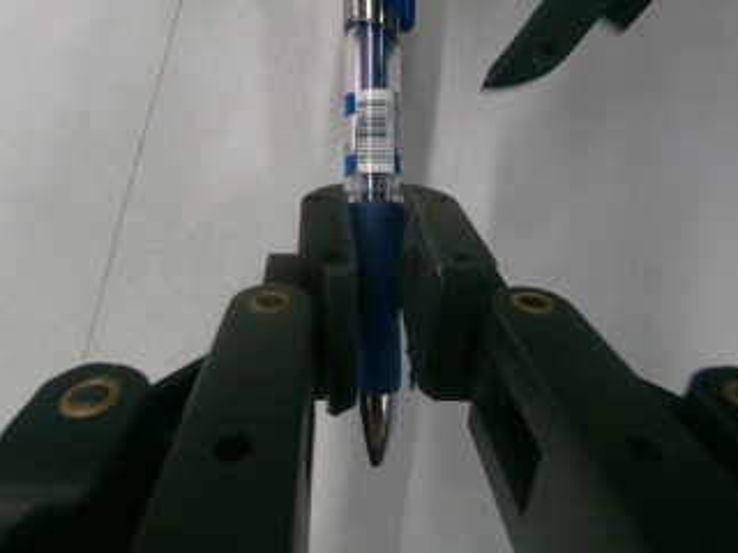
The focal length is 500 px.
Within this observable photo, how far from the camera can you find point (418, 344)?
9.2 cm

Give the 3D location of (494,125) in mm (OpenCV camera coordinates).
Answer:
(37, -44, 149)

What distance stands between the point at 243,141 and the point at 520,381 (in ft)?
0.359

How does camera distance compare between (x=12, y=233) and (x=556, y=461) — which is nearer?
(x=556, y=461)

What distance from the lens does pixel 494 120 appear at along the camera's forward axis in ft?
0.491

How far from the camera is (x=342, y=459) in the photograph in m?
0.132

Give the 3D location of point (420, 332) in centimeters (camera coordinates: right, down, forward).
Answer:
(0.9, 1.0, 9.1)

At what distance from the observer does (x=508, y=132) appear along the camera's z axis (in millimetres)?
149

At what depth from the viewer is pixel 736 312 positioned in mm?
143

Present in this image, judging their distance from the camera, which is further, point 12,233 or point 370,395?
point 12,233

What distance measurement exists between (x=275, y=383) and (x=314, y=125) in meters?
0.102

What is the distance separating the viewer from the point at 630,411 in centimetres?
6.1

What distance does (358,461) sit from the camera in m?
0.132

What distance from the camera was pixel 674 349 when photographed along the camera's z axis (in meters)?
0.141

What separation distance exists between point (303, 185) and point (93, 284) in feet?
0.216

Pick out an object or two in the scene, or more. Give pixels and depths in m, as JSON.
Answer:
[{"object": "blue ballpoint pen", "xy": [374, 231], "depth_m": 0.096}]

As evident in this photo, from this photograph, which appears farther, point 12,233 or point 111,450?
point 12,233

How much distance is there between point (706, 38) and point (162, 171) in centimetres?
16.8
